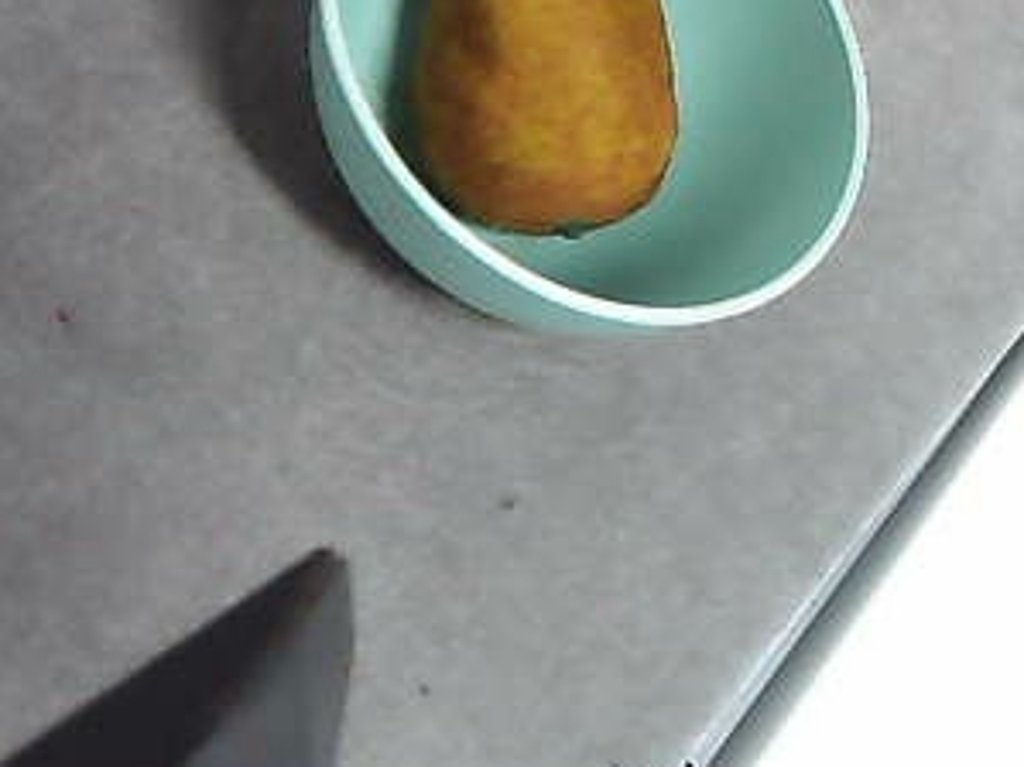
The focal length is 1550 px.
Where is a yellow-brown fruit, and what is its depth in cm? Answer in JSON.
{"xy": [546, 70], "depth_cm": 31.2}
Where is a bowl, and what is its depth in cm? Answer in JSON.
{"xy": [775, 77], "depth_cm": 35.9}
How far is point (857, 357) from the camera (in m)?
0.384
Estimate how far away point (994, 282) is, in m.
0.416
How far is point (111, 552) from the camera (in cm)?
27.9
